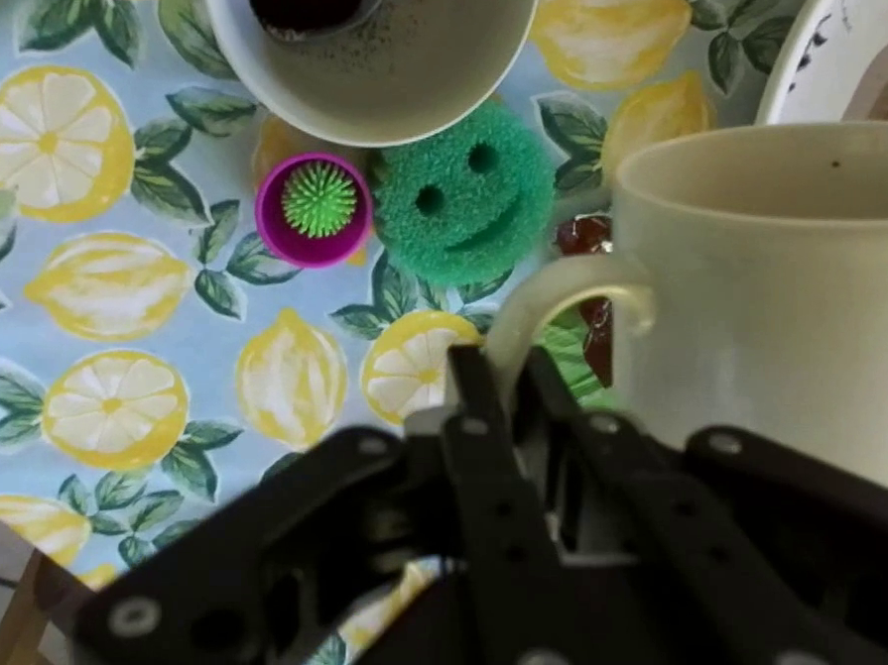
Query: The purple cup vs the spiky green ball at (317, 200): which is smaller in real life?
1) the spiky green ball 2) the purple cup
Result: 1)
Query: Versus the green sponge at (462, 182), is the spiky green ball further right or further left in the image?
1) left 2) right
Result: 1)
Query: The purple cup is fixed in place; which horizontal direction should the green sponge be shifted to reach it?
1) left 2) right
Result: 1)
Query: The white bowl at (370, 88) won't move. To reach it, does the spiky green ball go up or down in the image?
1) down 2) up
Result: 2)
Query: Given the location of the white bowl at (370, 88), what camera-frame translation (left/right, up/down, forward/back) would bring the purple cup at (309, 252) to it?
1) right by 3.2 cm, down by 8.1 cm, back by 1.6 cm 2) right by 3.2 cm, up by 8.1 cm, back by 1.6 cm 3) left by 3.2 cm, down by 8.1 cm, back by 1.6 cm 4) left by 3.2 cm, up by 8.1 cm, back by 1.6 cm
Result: 2)
